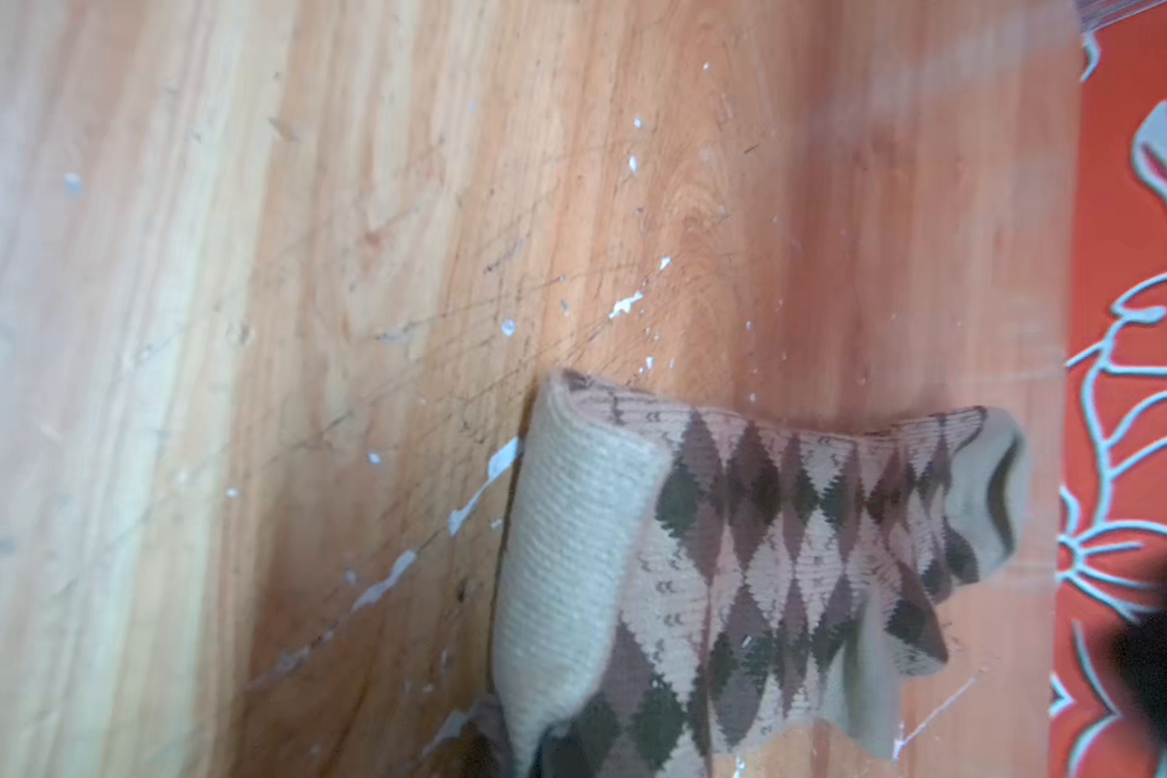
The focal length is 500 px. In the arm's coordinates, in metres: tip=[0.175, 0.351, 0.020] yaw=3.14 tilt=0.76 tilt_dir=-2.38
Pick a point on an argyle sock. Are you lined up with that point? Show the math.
Argyle sock: pixel (732, 564)
Spot straight below the gripper: (500, 706)
Offset right in the picture ≈ 0.063 m
Offset up in the picture ≈ 0.020 m
Picture right, in the arm's axes = (cos(yaw), sin(yaw)) = (cos(3.14), sin(3.14)) = (-1.000, 0.002)
Picture up, in the arm's axes = (-sin(yaw), cos(yaw)) = (-0.002, -1.000)
Move = offset right · picture right + offset up · picture up = 0.063 · (-1.000, 0.002) + 0.020 · (-0.002, -1.000) = (-0.063, -0.020) m
Goal = tip + move = (0.175, 0.351) + (-0.063, -0.020) = (0.112, 0.331) m
Distance to move = √((-0.063)² + (-0.020)²) = 0.066 m
Lined up (within 0.02 m)? 0.066 ≥ 0.02, so no
